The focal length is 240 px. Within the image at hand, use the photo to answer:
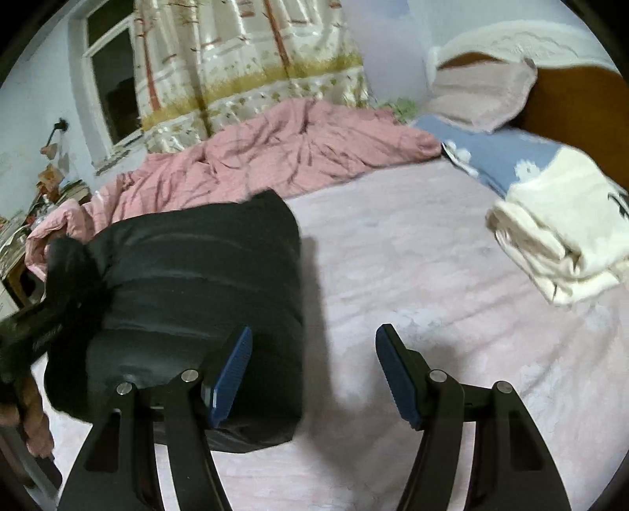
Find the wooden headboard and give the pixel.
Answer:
(570, 102)

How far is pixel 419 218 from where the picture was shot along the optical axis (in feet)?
1.190

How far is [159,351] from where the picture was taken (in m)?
0.111

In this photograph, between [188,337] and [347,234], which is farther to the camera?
[347,234]

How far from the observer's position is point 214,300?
14.3 centimetres

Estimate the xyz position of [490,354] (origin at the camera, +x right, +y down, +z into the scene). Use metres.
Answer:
(0.162, 0.082, 0.168)

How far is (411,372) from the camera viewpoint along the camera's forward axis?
0.074m

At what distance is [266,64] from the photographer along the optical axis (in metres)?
0.809

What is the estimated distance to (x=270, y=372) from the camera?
12.1cm

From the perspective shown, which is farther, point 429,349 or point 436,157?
point 436,157

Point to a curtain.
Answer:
[244,59]

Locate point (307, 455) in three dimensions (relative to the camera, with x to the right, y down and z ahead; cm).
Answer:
(-0.5, 14.4, 14.2)

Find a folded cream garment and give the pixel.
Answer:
[558, 232]

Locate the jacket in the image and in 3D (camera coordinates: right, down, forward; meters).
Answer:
[197,275], at (-0.080, 0.007, 0.153)

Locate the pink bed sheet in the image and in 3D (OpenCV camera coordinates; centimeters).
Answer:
[433,275], at (14.1, 1.2, 26.3)

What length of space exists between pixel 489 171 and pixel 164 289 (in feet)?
1.956

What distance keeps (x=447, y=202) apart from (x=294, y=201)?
30.8 centimetres

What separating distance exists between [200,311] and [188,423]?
0.094 m

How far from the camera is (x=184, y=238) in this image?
0.564 ft

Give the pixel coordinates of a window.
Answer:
(114, 83)

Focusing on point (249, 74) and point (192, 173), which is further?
point (249, 74)

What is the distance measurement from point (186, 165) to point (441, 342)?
0.755 m

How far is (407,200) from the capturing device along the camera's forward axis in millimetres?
417
